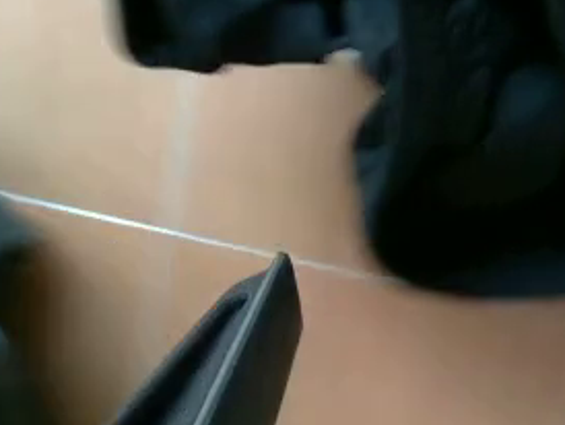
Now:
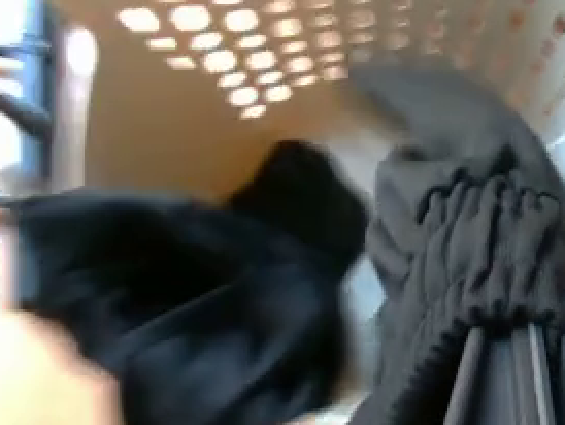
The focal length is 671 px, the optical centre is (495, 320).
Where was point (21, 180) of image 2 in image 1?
out of view
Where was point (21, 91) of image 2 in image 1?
out of view
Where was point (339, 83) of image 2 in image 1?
out of view
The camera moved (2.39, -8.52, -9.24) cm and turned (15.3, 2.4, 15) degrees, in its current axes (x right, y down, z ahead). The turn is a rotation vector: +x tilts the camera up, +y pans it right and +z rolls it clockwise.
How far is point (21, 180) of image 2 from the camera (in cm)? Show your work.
In image 1: out of view, so can't triangulate
Depth by eye ≈ 70.9 cm
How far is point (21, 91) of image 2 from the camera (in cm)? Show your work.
In image 1: out of view, so can't triangulate
Depth by eye ≈ 70.9 cm
